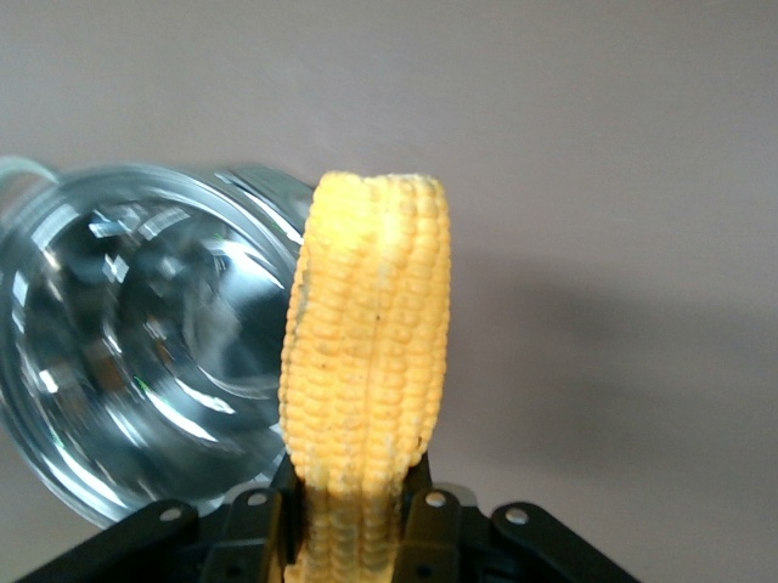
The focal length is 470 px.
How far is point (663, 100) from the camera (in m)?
0.32
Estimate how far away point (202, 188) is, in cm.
23.3
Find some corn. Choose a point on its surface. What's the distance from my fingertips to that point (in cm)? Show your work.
Where the fingertips would meet: pixel (361, 464), depth ~ 16.4 cm
Corn: pixel (362, 358), depth ~ 12.7 cm
Ahead = object depth - fingertip depth = 12.7 - 16.4 = -3.7 cm
Right of the fingertips ~ 0.3 cm
Down from the fingertips ~ -4.2 cm
Distance = sqrt(ahead**2 + right**2 + down**2) = sqrt((-3.7)**2 + 0.3**2 + (-4.2)**2) = 5.6 cm
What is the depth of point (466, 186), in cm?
35.5
